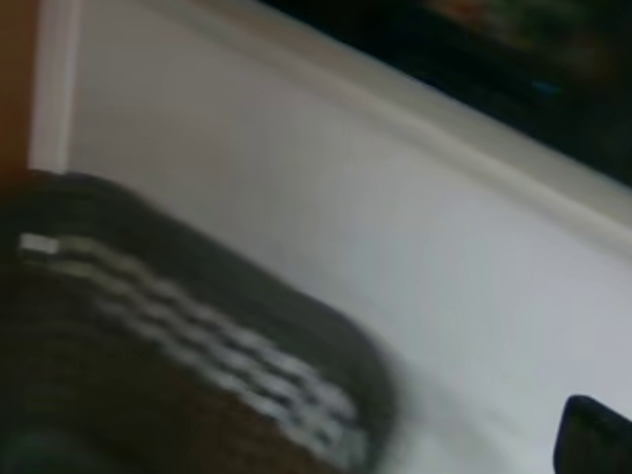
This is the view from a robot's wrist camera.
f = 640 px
The real-world distance between the surface at (526, 311) and the surface at (540, 34) is approximately 42.5 centimetres.
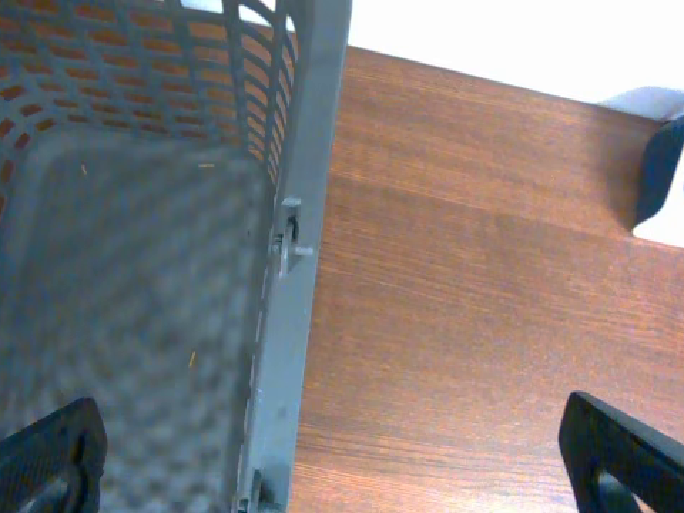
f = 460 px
The real-world distance between the surface at (443, 413) and the surface at (640, 50) is approximately 39.4 centimetres.
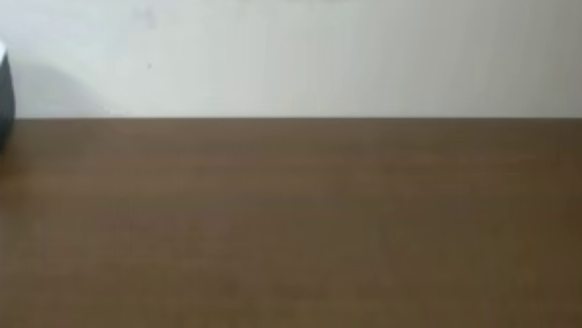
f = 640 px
The real-world distance between the surface at (138, 71) and the surface at (413, 169) is approximately 27.5 centimetres.
